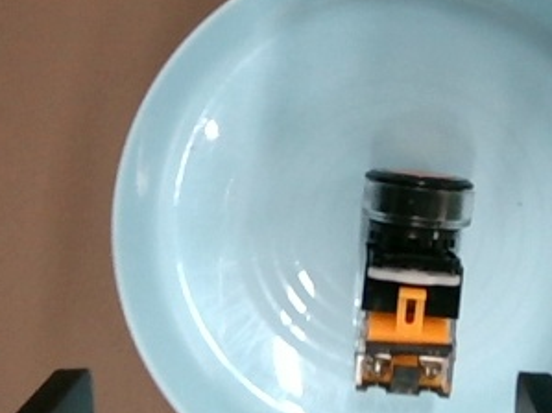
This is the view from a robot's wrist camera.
**Is a switch in the frame? Return a boolean.**
true

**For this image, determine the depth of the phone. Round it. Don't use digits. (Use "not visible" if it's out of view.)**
not visible

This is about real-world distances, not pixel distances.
**How far off is point (109, 21) from point (207, 229)? Round it. Don't use digits.**
eight centimetres

**Using depth, how far is the plate at pixel (235, 227) from point (150, 168)? Round it. Don't use digits. (Use "not visible" if it's out of view.)**
three centimetres

